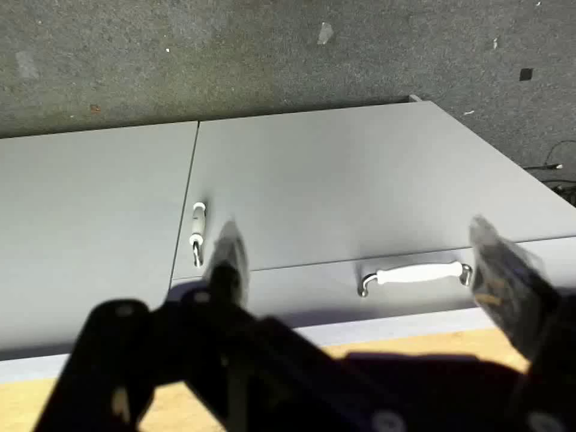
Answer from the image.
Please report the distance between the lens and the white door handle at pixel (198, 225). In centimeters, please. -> The white door handle at pixel (198, 225) sits about 65.6 centimeters away.
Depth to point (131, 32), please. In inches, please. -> 46.0 inches or so.
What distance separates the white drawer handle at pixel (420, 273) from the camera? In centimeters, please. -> 55.7 centimeters from the camera.
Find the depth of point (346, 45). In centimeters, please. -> Roughly 127.6 centimeters.
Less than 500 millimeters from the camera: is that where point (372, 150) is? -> No.
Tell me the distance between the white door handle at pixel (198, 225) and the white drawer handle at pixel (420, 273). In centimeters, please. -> Just about 32.0 centimeters.
